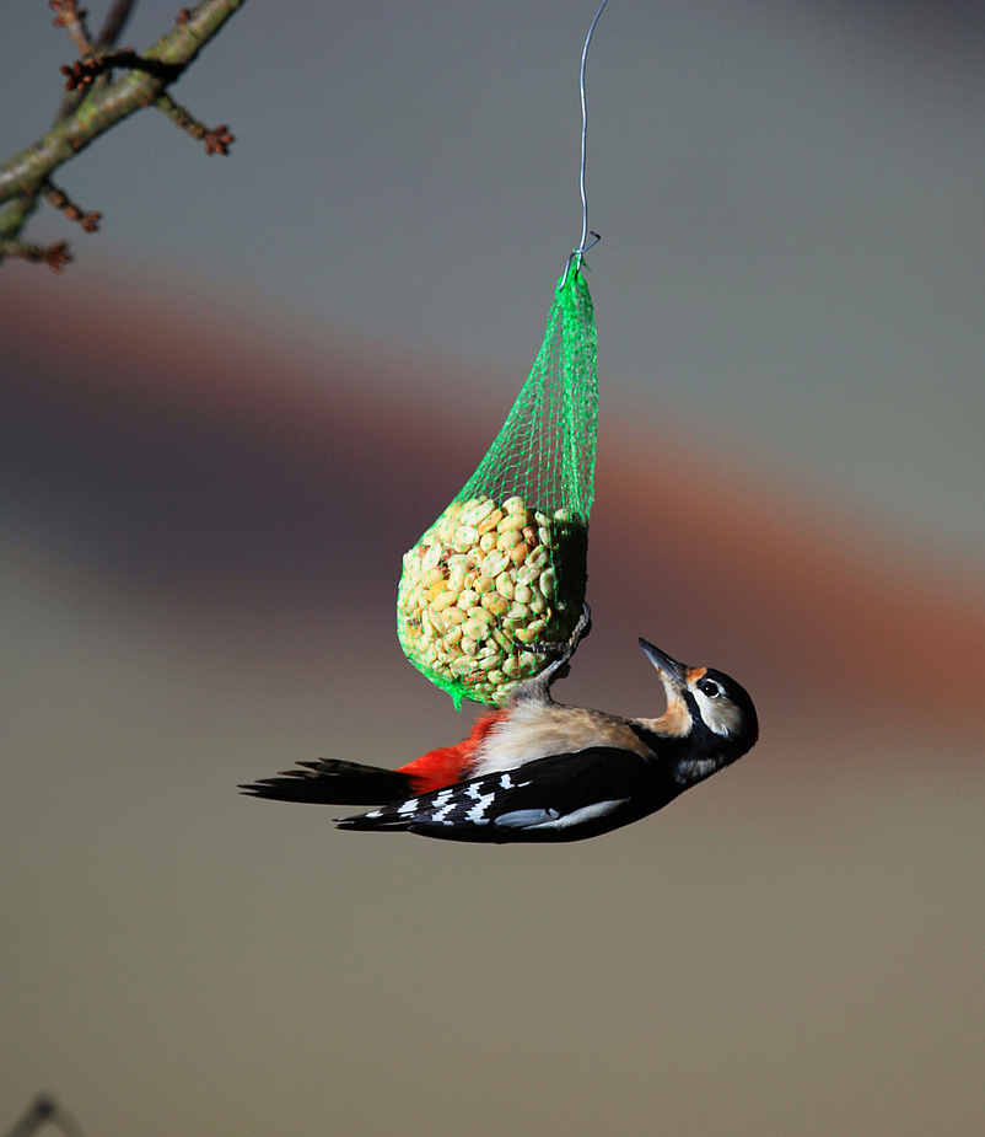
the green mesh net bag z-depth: 0.71 m
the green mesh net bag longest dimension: 0.18 m
